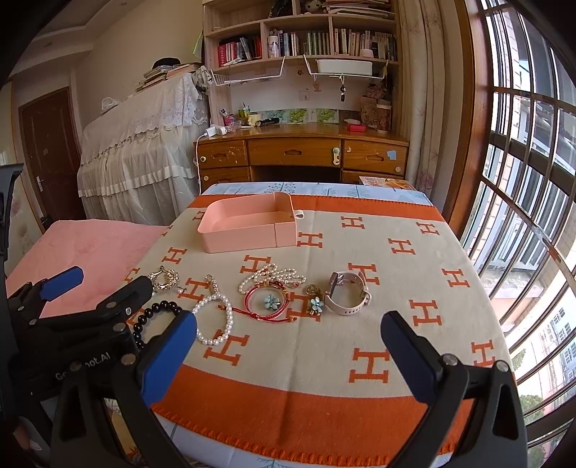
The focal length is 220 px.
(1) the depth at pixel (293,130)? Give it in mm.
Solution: 1073 millimetres
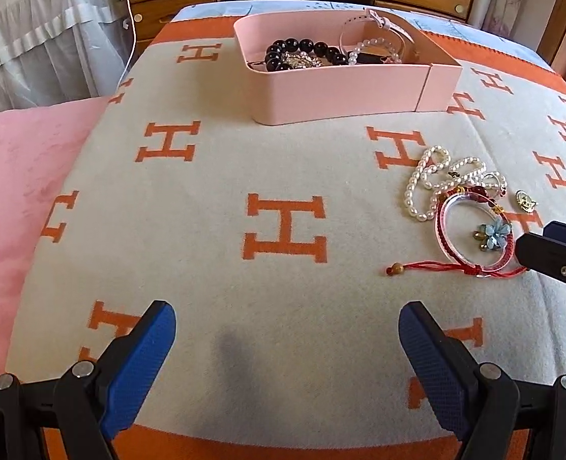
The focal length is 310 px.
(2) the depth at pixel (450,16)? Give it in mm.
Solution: 743 millimetres
